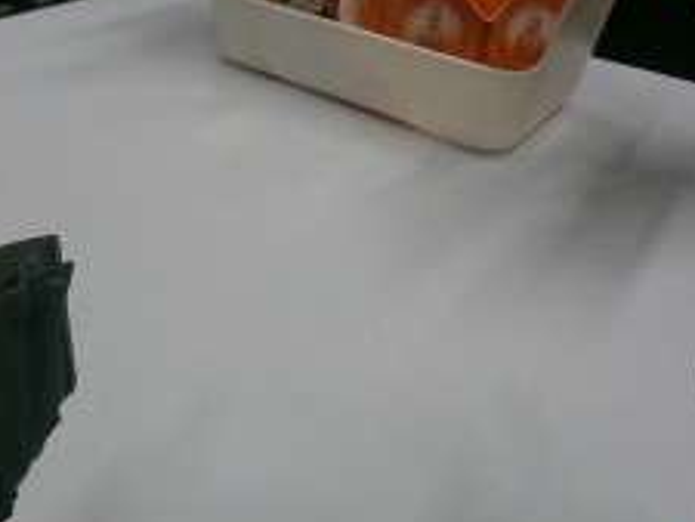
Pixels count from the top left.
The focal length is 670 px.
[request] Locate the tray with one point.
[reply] (x=400, y=72)
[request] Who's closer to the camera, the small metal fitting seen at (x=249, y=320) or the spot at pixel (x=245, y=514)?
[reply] Can't see any small metal fitting
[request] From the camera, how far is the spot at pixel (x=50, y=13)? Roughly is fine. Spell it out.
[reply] Nineteen inches
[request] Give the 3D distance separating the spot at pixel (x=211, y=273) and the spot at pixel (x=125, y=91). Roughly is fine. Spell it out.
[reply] Seven inches
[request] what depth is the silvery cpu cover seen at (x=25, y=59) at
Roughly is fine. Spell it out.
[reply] Silvery cpu cover not found
